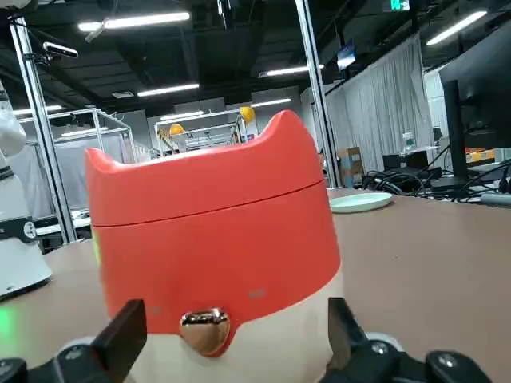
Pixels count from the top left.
How far is the latch at (x=205, y=329) from where the picture was taken?
=> It's roughly 15.6 cm from the lens.
How wide is the latch at (x=205, y=329) where the fingers would close on it?
=> I'd put it at 2.5 cm.
What's the depth of the cooker at (x=232, y=272) in this frame?
=> Approximately 16.0 cm.
How far is it from the latch at (x=205, y=329) over to the cooker at (x=232, y=272)?
=> 3.1 cm or so.
